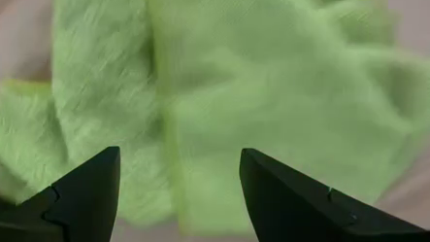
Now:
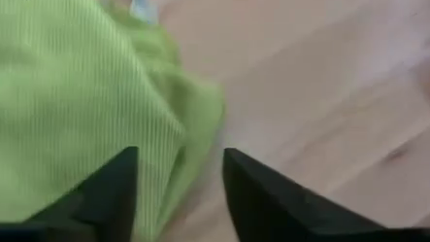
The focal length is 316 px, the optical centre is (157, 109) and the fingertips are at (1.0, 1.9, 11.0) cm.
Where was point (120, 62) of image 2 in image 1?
[325, 60]
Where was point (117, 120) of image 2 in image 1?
[326, 124]
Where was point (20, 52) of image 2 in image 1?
[216, 69]
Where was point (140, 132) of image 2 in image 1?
[352, 134]
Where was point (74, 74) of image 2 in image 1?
[275, 81]
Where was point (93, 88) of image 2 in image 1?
[297, 94]
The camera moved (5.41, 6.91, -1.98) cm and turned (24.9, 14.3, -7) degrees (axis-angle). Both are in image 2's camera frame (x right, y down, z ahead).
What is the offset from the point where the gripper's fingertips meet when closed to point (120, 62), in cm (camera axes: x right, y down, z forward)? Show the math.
Match in image 1: (325, 60)
Lens distortion: small
With the camera's turn undone = (325, 60) rotated by (-24.9, -14.3, 7) degrees = (234, 214)
Shift in y = 214 - 62 = 152 px
Pixels from centre = 214 - 109 = 105 px
Depth = (focal length * move down - pixels from centre * move ahead) / shift = (316 * 6.91 - 105 * (-1.98)) / 152 = (2183.56 - (-207.9)) / 152 = 2391.46 / 152 = 15.7 cm
Right of the camera = (x - centre x) * depth / focal length = (120 - 157) * 15.7 / 316 = -1.8 cm
Down from the camera = (y - centre y) * depth / focal length = (62 - 109) * 15.7 / 316 = -2.3 cm
From the fingertips = (right, down, depth) - fingertips = (-1.8, -2.3, 15.7) - (1.0, 1.9, 11.0) = (-2.8, -4.2, 4.7) cm
Would closing now pinch that exact spot? no
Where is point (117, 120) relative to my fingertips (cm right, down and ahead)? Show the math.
Match in image 1: (326, 124)
Lens distortion: small
With the camera's turn undone = (326, 124) rotated by (-24.9, -14.3, 7) degrees = (237, 283)
Shift in y = 283 - 120 = 163 px
Pixels from centre = 283 - 109 = 174 px
Depth = (focal length * move down - pixels from centre * move ahead) / shift = (316 * 6.91 - 174 * (-1.98)) / 163 = (2183.56 - (-344.52)) / 163 = 2528.08 / 163 = 15.5 cm
Right of the camera = (x - centre x) * depth / focal length = (117 - 157) * 15.5 / 316 = -2.0 cm
Down from the camera = (y - centre y) * depth / focal length = (120 - 109) * 15.5 / 316 = 0.5 cm
From the fingertips = (right, down, depth) - fingertips = (-2.0, 0.5, 15.5) - (1.0, 1.9, 11.0) = (-3.0, -1.4, 4.5) cm
Would closing now pinch that exact spot? no
